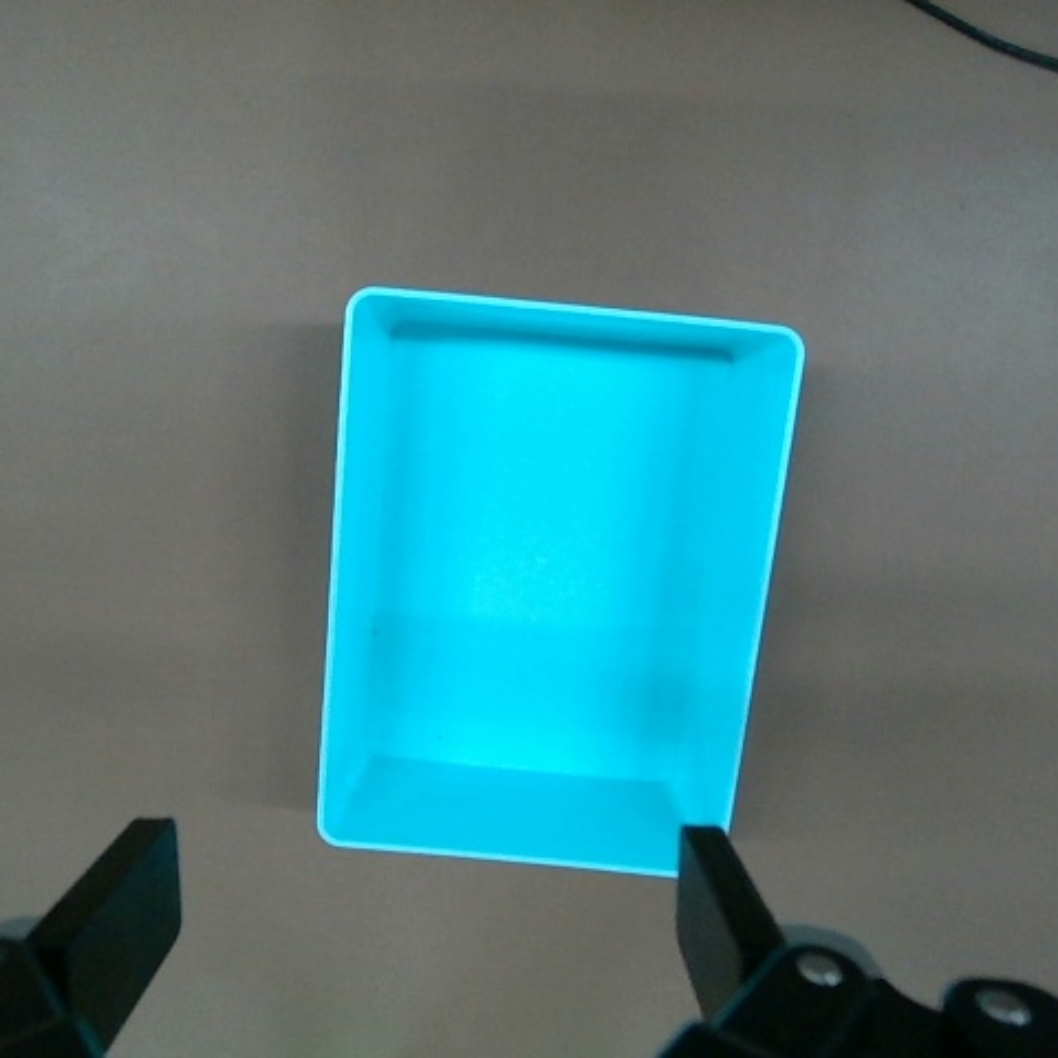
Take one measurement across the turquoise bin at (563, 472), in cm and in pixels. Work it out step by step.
Actual span ≈ 24.0 cm
Opposite edges: (332, 564), (762, 603)
Apparent span = sqrt((762 - 332)^2 + (603 - 564)^2) = 432 px
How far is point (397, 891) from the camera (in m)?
0.613
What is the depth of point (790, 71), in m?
0.508
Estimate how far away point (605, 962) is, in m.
0.618
